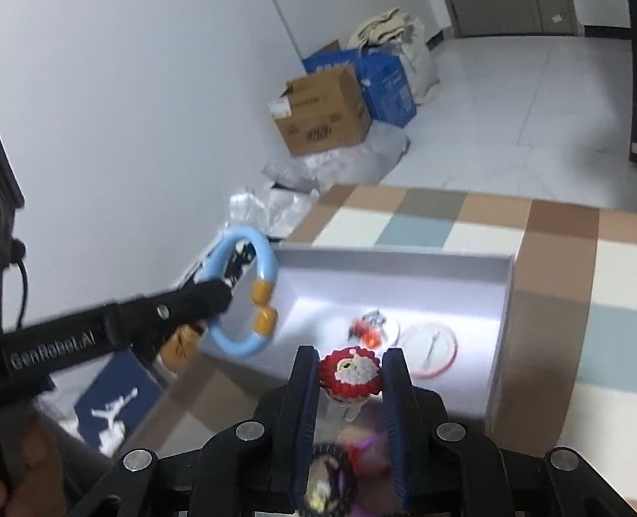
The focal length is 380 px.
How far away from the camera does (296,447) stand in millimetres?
73

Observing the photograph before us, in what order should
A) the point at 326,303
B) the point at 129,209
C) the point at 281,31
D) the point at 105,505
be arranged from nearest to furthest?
the point at 105,505 < the point at 326,303 < the point at 129,209 < the point at 281,31

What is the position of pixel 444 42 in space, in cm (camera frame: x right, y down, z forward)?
(79.4, -143.1, 207.1)

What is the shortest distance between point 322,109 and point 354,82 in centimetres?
15.9

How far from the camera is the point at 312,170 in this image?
3.706 ft

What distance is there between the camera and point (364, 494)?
181 mm

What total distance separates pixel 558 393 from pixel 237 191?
1099 millimetres

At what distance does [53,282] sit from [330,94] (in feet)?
3.062

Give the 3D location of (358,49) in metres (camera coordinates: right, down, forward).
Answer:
(0.123, -0.714, 1.135)

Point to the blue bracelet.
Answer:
(245, 296)

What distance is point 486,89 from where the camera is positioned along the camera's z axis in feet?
4.526

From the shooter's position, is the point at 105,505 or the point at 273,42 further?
the point at 273,42

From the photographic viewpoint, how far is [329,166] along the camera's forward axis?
110.4 cm

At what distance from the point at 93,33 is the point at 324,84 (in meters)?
0.697

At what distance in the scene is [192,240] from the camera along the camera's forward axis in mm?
1100

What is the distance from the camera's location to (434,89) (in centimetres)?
148.7

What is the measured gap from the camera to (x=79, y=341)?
97 millimetres

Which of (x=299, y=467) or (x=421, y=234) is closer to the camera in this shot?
(x=299, y=467)
